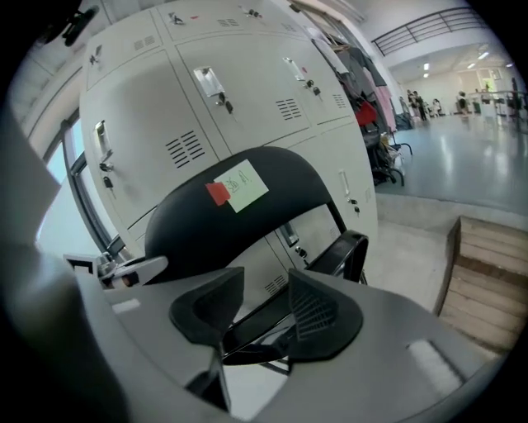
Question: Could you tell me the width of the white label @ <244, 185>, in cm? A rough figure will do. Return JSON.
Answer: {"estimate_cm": 7}

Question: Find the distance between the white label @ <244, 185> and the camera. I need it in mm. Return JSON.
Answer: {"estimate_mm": 233}

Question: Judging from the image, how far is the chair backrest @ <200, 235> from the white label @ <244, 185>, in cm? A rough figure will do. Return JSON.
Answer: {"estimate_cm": 13}

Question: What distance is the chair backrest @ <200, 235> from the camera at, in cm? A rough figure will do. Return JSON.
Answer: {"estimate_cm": 21}

